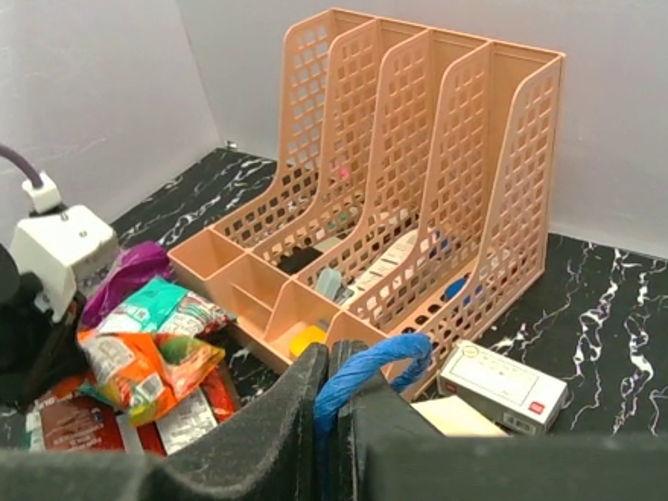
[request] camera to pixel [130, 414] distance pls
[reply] The camera is 51.5 centimeters from pixel [130, 414].
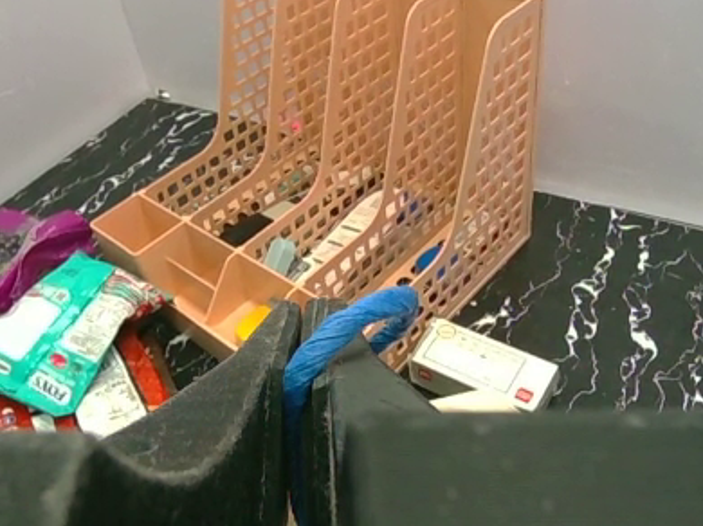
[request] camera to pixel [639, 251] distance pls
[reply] The camera is 72.7 centimeters from pixel [639, 251].
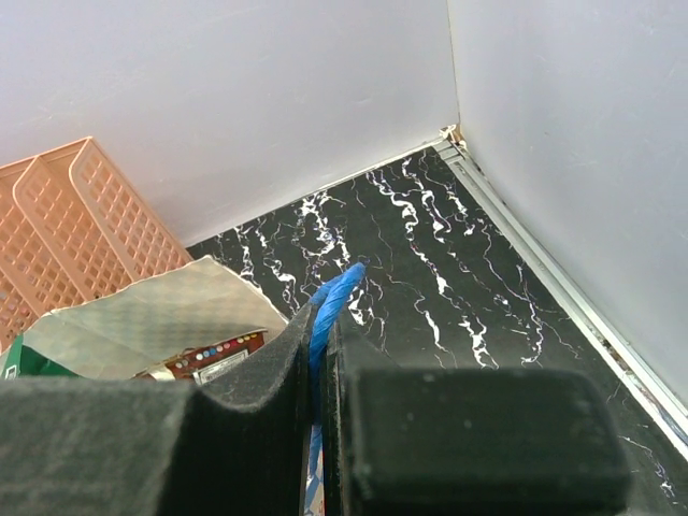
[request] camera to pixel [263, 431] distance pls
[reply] The camera is 5.9 centimeters from pixel [263, 431].
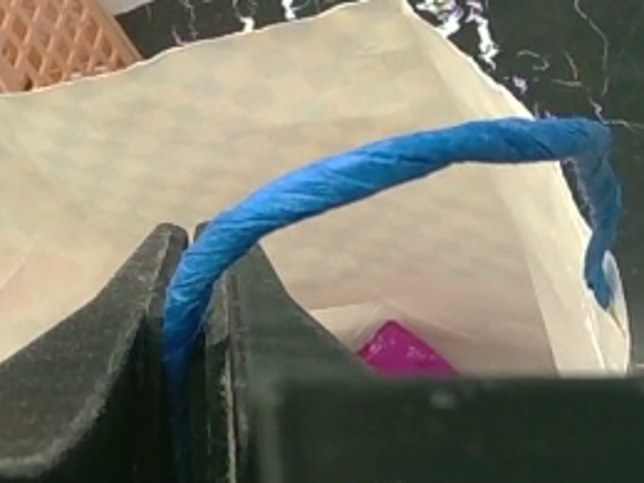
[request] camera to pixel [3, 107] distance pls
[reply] The camera is 29.7 centimeters from pixel [3, 107].
